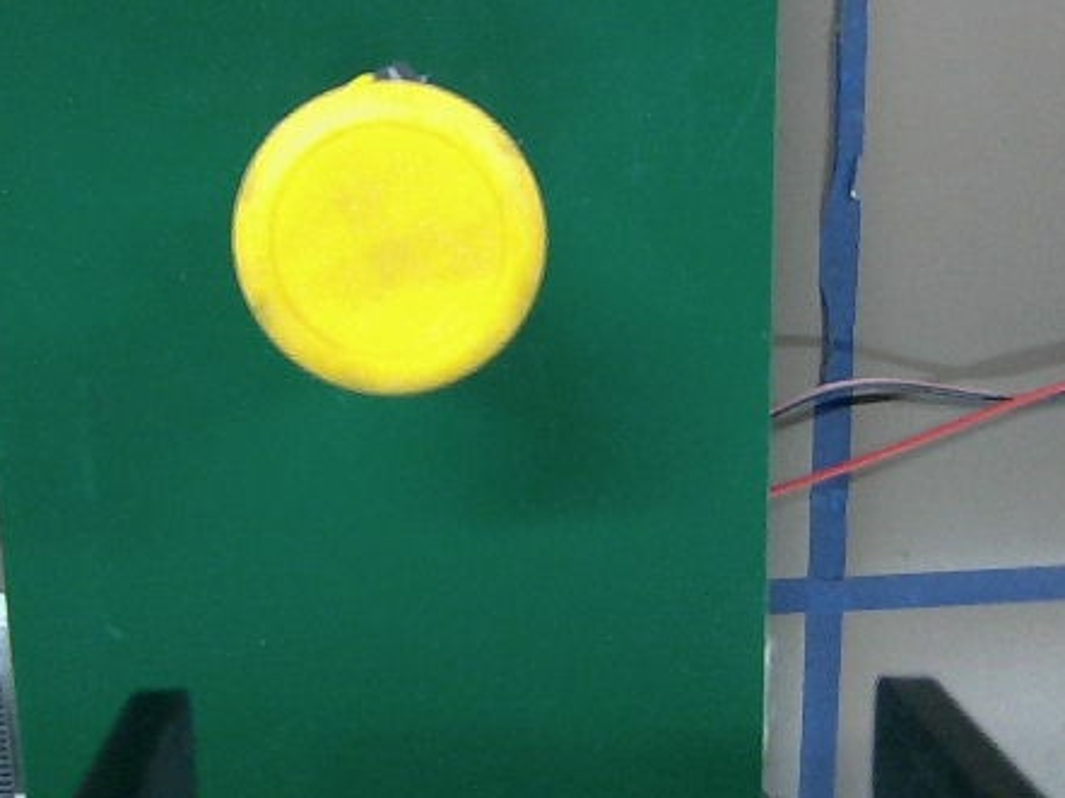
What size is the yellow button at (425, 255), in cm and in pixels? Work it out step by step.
Physical size ≈ 4.6 cm
Edges: (248, 167), (530, 308)
Size in pixels = √((530 − 248)² + (308 − 167)²) = 315 px
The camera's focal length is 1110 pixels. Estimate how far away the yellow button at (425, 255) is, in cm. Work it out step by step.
Depth = focal length × physical size ÷ size in pixels = 1110 × 4.6 ÷ 315 = 16.2 cm
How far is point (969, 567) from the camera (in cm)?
29.5
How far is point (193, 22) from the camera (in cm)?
19.7
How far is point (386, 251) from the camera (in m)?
0.159
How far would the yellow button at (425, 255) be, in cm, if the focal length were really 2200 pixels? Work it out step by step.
Depth = focal length × physical size ÷ size in pixels = 2200 × 4.6 ÷ 315 = 32.1 cm
